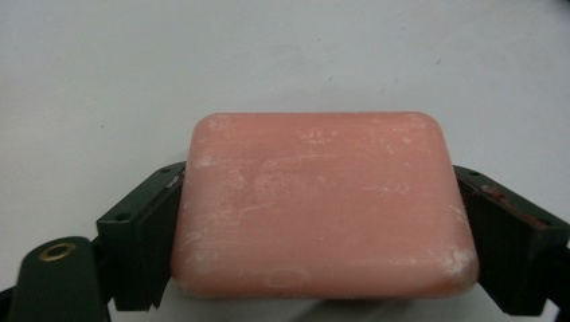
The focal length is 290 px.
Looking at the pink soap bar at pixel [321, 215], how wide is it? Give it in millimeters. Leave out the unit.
47
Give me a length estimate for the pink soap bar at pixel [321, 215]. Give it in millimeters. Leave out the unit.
70
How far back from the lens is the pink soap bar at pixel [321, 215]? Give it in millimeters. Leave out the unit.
69
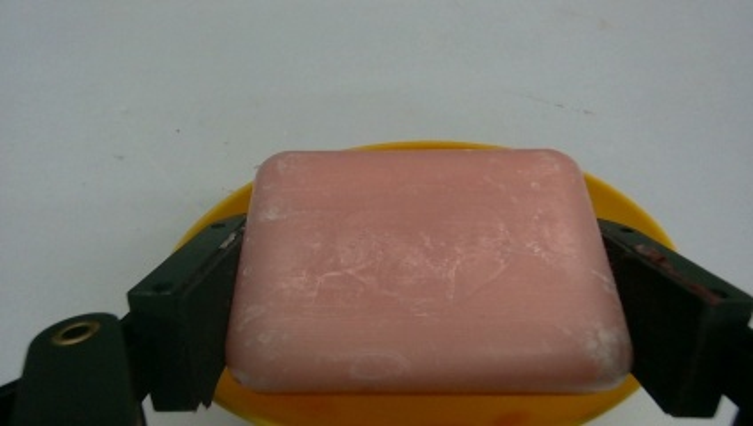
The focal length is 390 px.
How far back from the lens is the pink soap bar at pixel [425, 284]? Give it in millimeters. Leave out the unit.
70
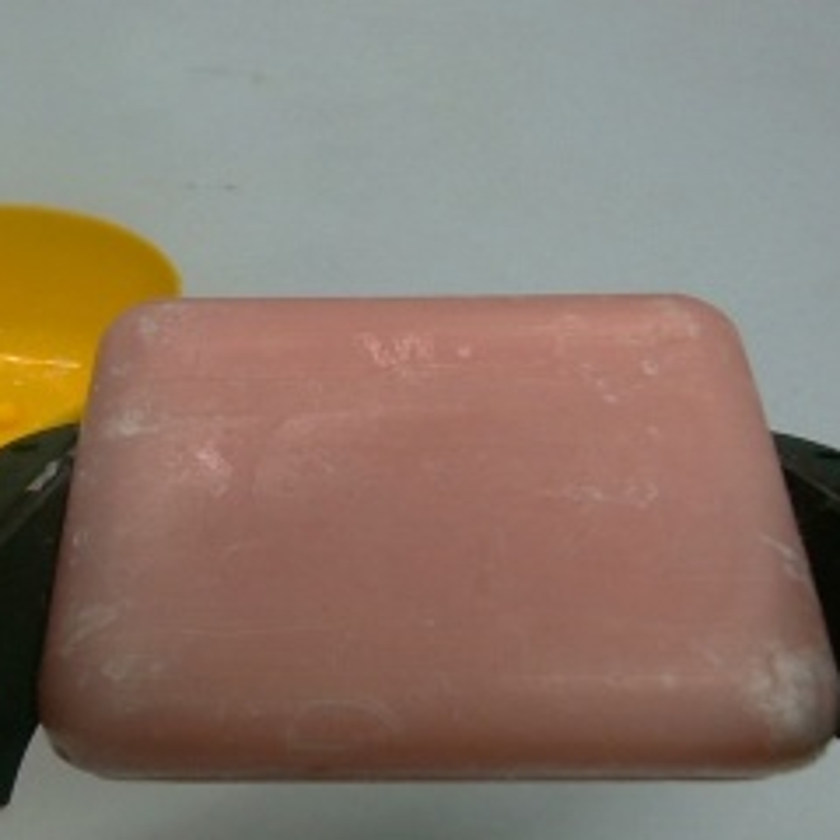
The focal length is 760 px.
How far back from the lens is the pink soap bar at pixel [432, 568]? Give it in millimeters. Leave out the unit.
70
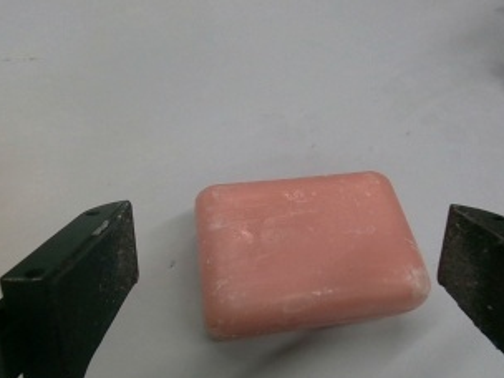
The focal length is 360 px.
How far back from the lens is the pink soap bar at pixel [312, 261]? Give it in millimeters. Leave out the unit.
117
